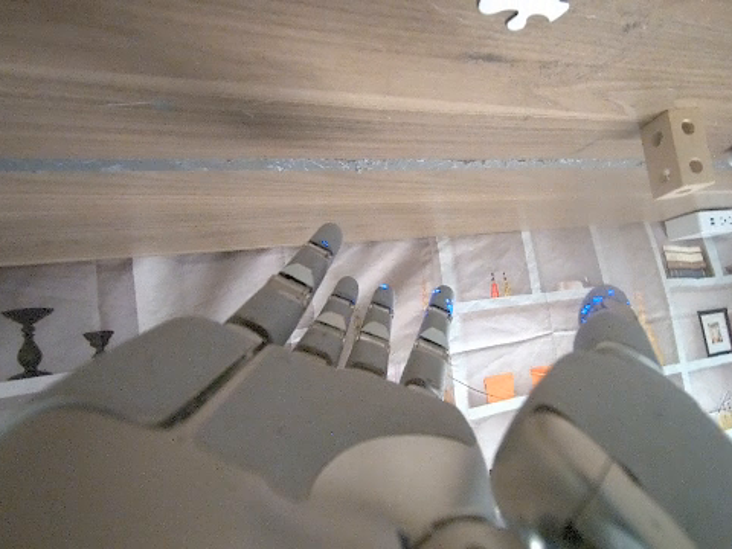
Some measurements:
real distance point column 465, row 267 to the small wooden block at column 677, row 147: 337 mm.
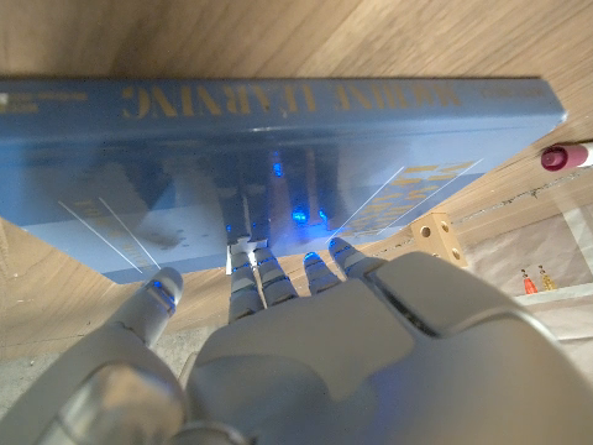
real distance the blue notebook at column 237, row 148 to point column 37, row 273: 212 mm.
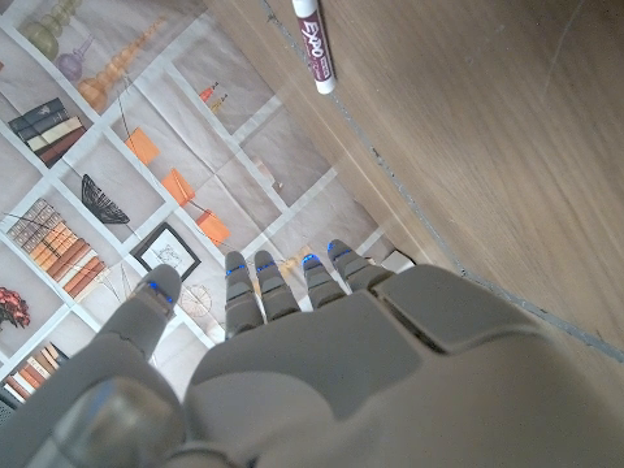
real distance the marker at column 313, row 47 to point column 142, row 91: 420 mm.
